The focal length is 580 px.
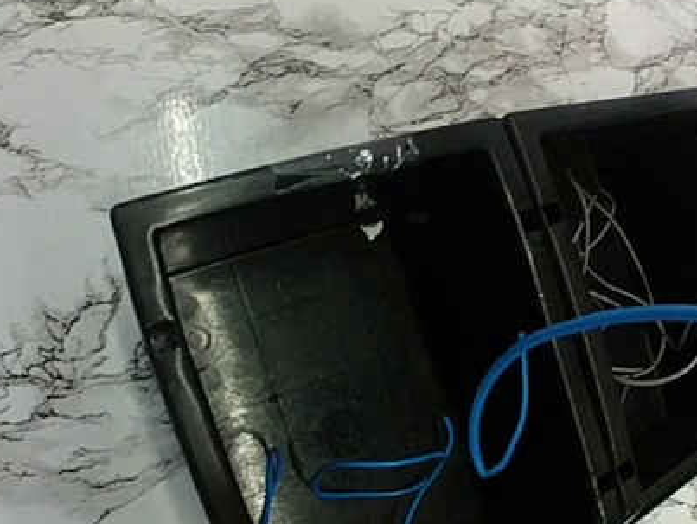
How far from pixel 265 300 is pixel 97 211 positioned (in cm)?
7.3

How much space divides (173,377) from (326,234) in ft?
0.362

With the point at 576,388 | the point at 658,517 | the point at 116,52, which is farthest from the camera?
the point at 658,517

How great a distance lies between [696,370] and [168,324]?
0.248 m

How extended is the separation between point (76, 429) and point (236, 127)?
0.133 metres

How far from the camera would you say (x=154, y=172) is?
0.217 meters

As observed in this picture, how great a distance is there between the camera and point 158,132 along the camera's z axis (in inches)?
8.68

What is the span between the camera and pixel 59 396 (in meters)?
0.192

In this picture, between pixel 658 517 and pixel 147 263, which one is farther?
pixel 658 517

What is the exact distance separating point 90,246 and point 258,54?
0.107m

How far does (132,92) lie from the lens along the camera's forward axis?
0.220 meters

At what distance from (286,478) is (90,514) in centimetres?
7.6

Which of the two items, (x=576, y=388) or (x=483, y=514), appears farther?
(x=483, y=514)

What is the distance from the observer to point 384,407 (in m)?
0.226

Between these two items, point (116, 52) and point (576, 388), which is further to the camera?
point (116, 52)

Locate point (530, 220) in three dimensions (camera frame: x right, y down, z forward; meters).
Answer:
(0.055, -0.013, 0.172)

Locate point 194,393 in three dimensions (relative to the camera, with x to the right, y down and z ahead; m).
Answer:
(-0.037, 0.031, 0.134)

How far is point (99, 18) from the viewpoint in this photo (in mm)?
220

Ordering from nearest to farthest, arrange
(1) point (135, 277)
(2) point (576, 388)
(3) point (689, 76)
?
(1) point (135, 277) → (2) point (576, 388) → (3) point (689, 76)

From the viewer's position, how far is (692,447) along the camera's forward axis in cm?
23.2

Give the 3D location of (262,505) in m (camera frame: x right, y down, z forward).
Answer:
(-0.033, 0.091, 0.204)

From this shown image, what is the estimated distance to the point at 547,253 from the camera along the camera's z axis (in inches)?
6.81

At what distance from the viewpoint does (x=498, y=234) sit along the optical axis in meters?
0.180
